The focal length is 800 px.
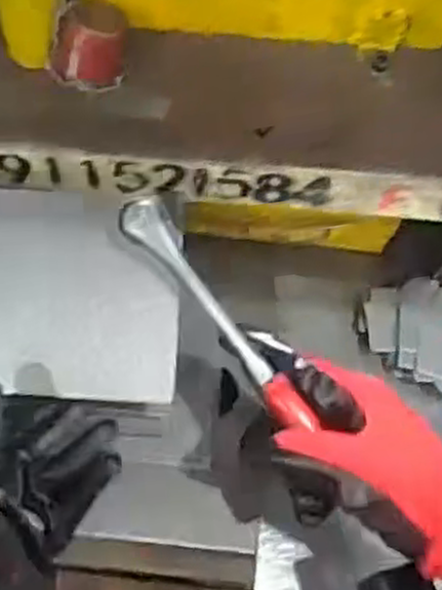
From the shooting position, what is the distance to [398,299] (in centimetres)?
59.8

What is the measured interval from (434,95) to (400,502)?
265 millimetres

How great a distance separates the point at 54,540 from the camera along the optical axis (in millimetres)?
447

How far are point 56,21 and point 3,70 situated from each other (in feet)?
0.16

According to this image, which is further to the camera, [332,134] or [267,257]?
[267,257]

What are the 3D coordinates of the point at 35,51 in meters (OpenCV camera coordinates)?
(-0.116, -0.152, 0.496)

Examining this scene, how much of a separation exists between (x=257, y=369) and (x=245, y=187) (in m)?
0.14

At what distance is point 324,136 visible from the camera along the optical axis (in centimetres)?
52.4

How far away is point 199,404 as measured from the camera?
1.828 feet

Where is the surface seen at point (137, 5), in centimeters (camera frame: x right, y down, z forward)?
(-5.4, -18.5, 51.4)

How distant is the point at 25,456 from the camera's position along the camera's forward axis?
454 mm

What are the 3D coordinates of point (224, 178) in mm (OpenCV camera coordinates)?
(1, -73, 510)

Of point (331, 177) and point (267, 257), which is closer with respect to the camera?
point (331, 177)

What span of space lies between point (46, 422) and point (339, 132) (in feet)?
0.84

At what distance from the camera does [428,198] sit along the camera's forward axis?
0.53m

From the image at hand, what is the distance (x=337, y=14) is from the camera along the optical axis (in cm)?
52.5

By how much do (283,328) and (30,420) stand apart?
0.686 ft

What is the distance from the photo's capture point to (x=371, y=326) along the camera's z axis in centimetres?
58.7

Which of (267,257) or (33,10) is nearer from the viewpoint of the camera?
(33,10)

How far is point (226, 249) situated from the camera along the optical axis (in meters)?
0.64

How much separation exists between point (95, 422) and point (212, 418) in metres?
0.11
